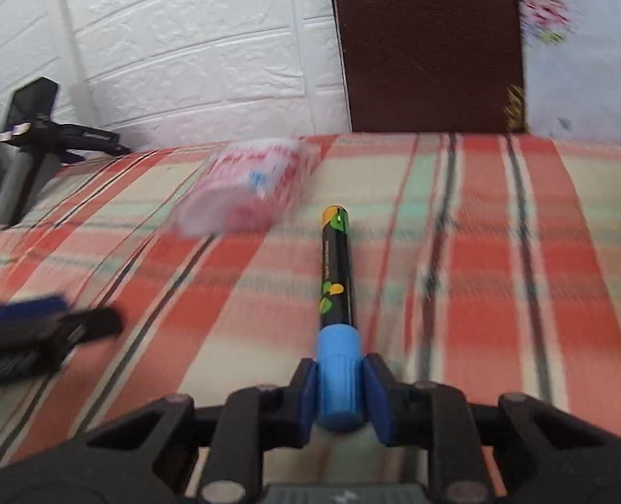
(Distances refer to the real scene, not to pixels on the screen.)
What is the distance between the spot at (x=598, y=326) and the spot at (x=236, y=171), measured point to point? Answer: ~22.7 centimetres
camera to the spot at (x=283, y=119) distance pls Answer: ~44.2 centimetres
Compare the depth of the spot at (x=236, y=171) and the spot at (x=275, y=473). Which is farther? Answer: the spot at (x=236, y=171)
